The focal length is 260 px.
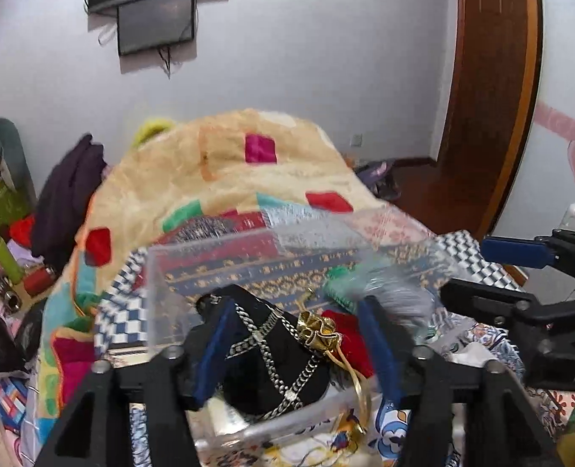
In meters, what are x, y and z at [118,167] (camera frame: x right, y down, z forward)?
(-0.476, -0.184, 0.606)

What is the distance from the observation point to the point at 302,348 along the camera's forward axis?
18.9 centimetres

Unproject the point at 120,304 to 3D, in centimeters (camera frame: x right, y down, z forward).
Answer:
(-19.0, 7.9, 24.4)

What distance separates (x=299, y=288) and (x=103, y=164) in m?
0.794

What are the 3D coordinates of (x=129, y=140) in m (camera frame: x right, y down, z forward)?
(-0.886, -0.517, 1.203)

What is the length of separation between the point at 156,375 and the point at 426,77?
2259mm

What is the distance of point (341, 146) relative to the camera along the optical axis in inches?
68.29

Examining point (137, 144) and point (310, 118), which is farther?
point (310, 118)

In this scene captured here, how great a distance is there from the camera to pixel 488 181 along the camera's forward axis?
1.513 metres

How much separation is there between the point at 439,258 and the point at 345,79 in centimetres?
150.4

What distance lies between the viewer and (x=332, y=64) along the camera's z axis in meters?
1.335

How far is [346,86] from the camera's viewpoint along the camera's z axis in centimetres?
145.7

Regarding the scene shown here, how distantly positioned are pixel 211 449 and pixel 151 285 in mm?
119

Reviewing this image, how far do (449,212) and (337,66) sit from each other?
1209 mm

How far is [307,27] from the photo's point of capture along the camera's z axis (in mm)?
1144

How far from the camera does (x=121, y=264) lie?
0.459m

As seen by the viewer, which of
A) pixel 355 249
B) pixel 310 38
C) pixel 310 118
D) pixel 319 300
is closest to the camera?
pixel 319 300

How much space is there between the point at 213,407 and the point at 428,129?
7.777 feet

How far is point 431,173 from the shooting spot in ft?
6.500

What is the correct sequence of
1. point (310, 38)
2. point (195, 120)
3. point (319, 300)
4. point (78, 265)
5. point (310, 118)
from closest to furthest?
point (319, 300)
point (78, 265)
point (195, 120)
point (310, 38)
point (310, 118)

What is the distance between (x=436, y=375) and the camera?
0.197ft

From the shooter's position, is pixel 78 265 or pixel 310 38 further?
pixel 310 38
